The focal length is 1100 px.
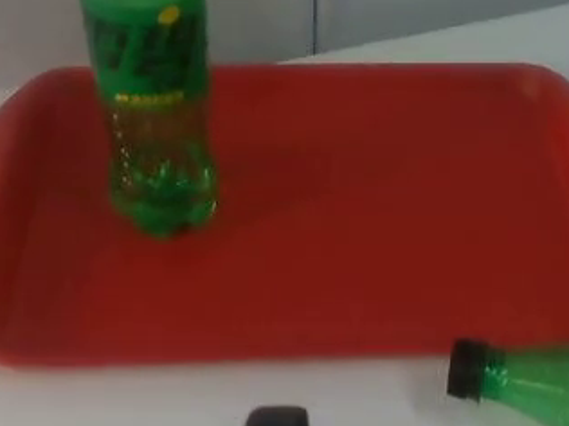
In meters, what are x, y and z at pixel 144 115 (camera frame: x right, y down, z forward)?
(-0.071, -0.050, 0.567)

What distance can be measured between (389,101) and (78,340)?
0.888ft

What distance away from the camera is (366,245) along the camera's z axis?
0.621 metres

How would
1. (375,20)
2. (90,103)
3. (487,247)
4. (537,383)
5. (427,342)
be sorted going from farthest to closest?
(375,20) > (90,103) > (487,247) > (427,342) > (537,383)

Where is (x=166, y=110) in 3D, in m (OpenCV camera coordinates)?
(-0.060, -0.053, 0.567)

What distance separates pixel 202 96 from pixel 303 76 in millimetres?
157

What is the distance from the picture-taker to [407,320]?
0.577 m

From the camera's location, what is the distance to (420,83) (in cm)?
72.9

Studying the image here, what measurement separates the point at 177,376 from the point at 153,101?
0.138m

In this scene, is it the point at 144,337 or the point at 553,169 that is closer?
the point at 144,337

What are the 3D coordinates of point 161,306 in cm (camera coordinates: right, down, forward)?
(-6.4, 4.9, 58.4)

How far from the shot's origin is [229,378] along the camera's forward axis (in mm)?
553

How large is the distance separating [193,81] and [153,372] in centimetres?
14.8

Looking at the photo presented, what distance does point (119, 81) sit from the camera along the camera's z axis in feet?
1.810

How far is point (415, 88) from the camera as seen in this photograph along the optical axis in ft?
2.386

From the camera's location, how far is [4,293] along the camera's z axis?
0.578m

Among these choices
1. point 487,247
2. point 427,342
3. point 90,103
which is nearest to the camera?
point 427,342

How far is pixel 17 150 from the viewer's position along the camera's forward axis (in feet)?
2.112

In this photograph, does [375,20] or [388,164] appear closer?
[388,164]

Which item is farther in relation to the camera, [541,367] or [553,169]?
[553,169]

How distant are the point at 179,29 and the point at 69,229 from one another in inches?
5.95

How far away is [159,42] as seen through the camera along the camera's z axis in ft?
1.756
